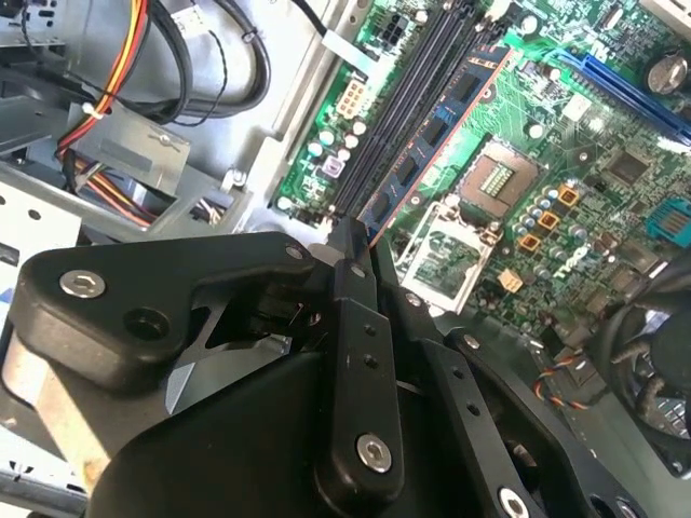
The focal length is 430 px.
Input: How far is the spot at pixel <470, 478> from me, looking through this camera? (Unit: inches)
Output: Approx. 2.6 in
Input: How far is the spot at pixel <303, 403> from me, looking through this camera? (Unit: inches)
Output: Approx. 3.0 in
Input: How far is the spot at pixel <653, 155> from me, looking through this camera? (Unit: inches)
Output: Approx. 10.3 in
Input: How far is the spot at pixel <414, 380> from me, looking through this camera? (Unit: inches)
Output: Approx. 3.7 in
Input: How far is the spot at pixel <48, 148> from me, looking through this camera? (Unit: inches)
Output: Approx. 9.6 in
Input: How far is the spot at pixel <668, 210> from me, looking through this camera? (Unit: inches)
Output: Approx. 10.6 in
